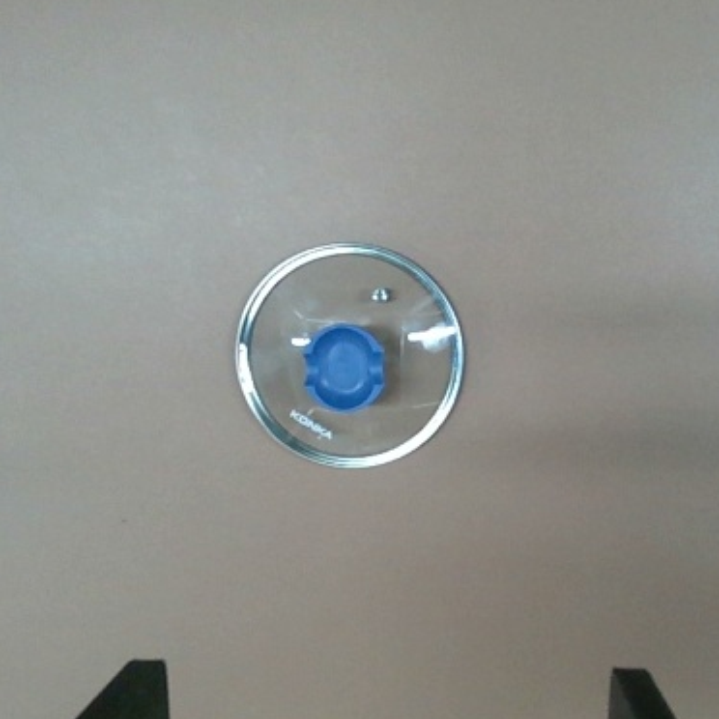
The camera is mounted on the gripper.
depth at the lid at (350, 346): 20.5 inches.
the lid at (350, 346) width: 6.9 inches.
